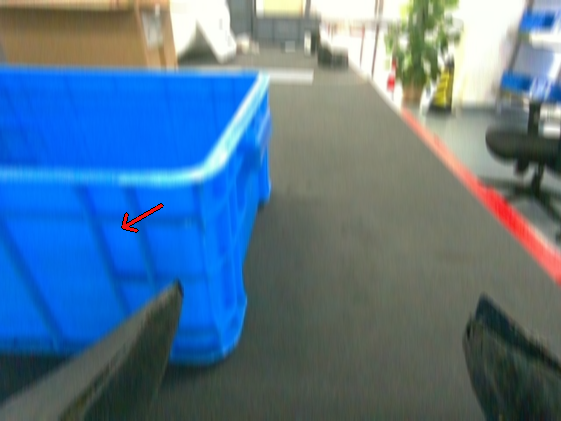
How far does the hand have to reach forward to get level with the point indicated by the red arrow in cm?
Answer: 11.0 centimeters
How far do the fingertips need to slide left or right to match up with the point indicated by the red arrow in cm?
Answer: left 11.3 centimeters
